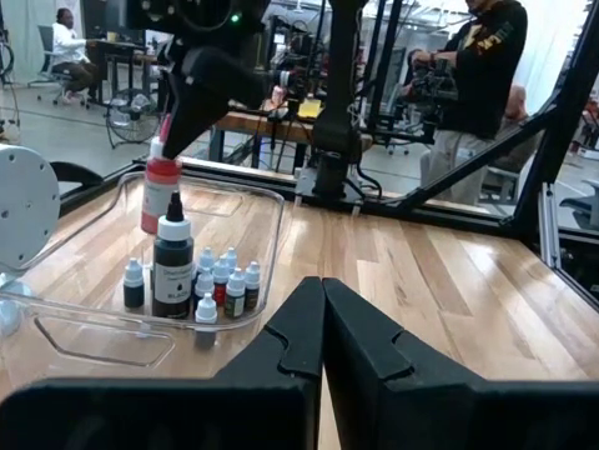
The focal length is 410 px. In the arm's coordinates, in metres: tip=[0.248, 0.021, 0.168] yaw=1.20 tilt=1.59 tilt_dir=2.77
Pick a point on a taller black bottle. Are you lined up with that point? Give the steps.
Taller black bottle: at (174, 260)
Spot straight below the gripper: below the image
Error right in the image: about -0.102 m
Error up in the image: about 0.237 m
Image right, in the arm's axes = (cos(yaw), sin(yaw)) = (cos(1.20), sin(1.20)) = (0.362, 0.932)
Image up, in the arm's axes = (-sin(yaw), cos(yaw)) = (-0.932, 0.362)
Move = error right * image right + error up * image up = -0.102 * (0.362, 0.932) + 0.237 * (-0.932, 0.362) = (-0.258, -0.009) m
Target = tip + move = (0.248, 0.021) + (-0.258, -0.009) = (-0.010, 0.012) m
Distance to move = sqrt((-0.258)^2 + (-0.009)^2) = 0.258 m
Lined up (within 0.02 m)? 0.258 >= 0.02, so no
